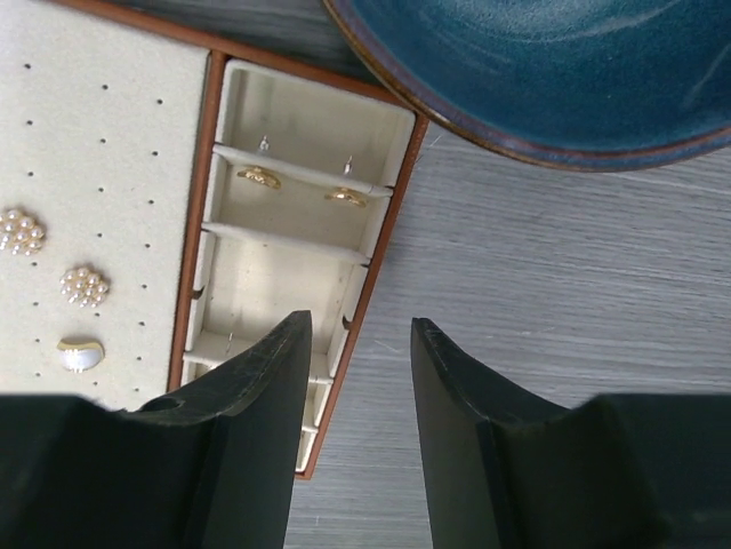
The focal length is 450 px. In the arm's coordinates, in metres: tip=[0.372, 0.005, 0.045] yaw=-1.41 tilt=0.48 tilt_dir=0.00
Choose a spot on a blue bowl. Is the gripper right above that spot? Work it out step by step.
Blue bowl: at (569, 85)
Going straight down, the gripper lands at: (357, 314)
Offset right in the image ≈ 0.056 m
Offset up in the image ≈ 0.075 m
Image right, in the arm's axes = (cos(yaw), sin(yaw)) = (cos(-1.41), sin(-1.41)) = (0.160, -0.987)
Image up, in the arm's axes = (-sin(yaw), cos(yaw)) = (0.987, 0.160)
Move = offset right × image right + offset up × image up = 0.056 × (0.160, -0.987) + 0.075 × (0.987, 0.160) = (0.083, -0.043) m
New position = tip + move = (0.372, 0.005) + (0.083, -0.043) = (0.455, -0.038) m
Length of the move = √(0.083² + (-0.043)²) = 0.093 m
Lined up (within 0.02 m)? 0.093 ≥ 0.02, so no
